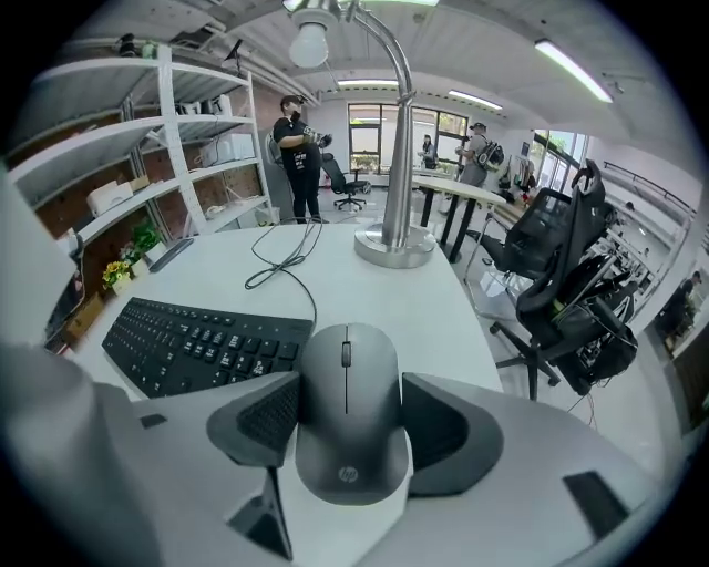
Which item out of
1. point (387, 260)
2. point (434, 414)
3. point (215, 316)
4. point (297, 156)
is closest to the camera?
point (434, 414)

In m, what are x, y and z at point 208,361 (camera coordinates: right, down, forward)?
(-0.150, 0.075, 0.136)

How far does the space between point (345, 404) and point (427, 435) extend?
0.04 meters

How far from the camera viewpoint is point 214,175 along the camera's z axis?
4.612ft

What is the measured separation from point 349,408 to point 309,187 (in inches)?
85.06

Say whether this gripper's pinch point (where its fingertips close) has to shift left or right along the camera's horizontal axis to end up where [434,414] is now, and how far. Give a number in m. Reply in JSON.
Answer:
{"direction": "right", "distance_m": 0.044}

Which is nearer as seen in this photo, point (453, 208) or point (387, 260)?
point (387, 260)

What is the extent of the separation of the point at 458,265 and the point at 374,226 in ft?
5.50

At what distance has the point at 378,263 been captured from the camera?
0.28 metres

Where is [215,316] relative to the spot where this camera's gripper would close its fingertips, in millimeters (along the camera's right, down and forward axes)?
(-167, -20, 72)

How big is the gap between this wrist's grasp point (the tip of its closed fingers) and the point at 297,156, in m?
2.00

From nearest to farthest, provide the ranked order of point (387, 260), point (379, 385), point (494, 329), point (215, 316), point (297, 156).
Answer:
point (379, 385)
point (215, 316)
point (387, 260)
point (494, 329)
point (297, 156)

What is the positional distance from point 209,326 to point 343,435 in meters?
0.20

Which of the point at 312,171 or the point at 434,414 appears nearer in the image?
the point at 434,414

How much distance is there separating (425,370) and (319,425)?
126mm

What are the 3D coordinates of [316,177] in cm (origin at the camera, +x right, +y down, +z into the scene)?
(-41.7, -132.0, 172.5)

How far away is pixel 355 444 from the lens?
0.209 ft

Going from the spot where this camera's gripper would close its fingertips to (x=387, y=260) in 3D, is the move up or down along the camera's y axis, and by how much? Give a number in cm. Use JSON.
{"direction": "up", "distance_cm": 10.2}

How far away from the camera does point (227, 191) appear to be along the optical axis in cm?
163.2

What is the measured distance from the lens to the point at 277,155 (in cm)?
143.3

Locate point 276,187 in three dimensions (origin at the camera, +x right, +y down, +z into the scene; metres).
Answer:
(-1.179, -1.606, 2.252)

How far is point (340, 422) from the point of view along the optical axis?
0.07 meters

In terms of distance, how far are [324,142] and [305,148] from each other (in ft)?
0.90

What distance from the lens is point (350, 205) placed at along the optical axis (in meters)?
3.12

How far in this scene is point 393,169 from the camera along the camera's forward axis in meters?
0.21

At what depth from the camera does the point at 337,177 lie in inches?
104.02
